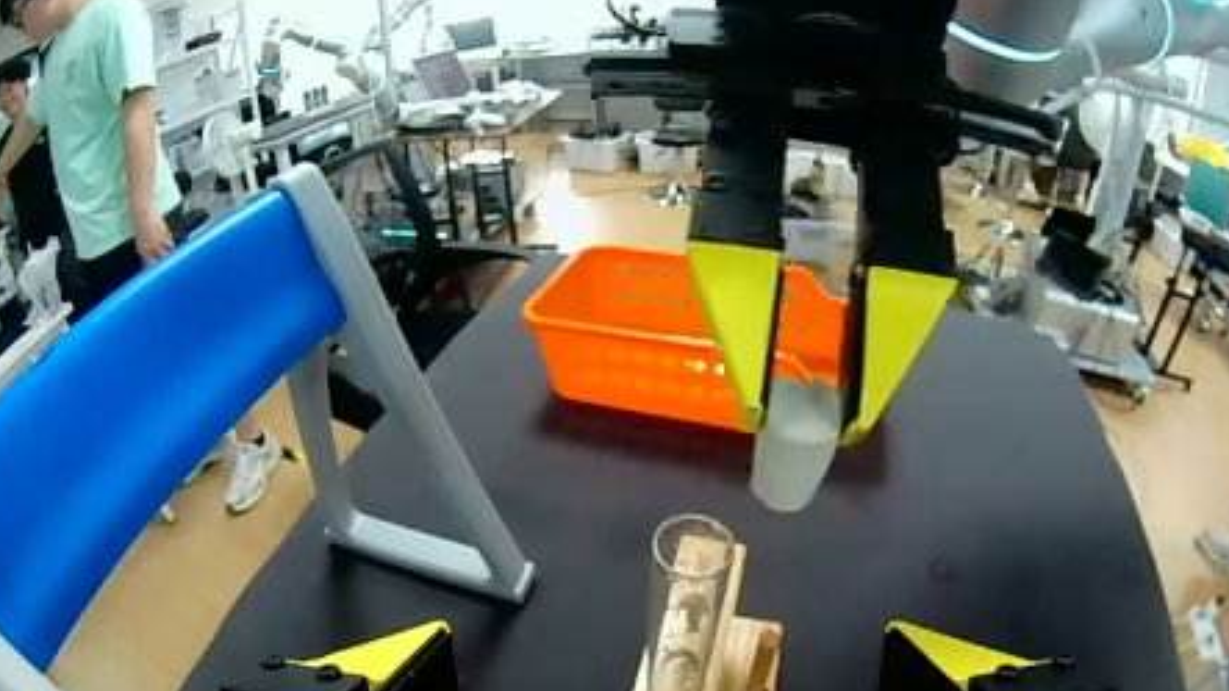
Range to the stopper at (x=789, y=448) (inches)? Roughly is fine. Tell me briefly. The estimated depth of the stopper at (x=789, y=448) from the camera is 5 inches.
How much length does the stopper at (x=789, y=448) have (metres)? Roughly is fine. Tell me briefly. Measured along its longest side, the stopper at (x=789, y=448) is about 0.03 metres.
